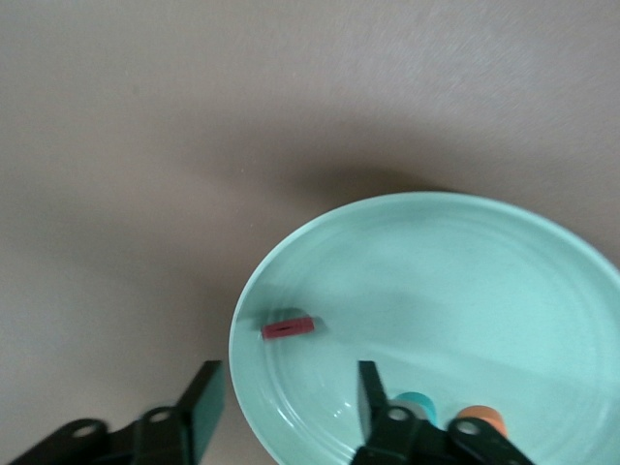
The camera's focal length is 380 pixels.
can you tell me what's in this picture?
a robot gripper's black fingers reach over a mint green plate holding a small red piece and a couple of blue and orange items, on a plain greyish surface.

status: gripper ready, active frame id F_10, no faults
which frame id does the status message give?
the active frame id is F_10.

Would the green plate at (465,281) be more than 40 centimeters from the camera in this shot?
No.

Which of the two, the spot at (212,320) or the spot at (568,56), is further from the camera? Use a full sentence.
Between the spot at (212,320) and the spot at (568,56), the one lying at greater depth is the spot at (212,320).

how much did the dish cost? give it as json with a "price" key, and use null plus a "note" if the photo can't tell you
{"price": null, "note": "can't tell the price from a photo"}

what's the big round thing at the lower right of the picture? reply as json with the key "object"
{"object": "plate"}

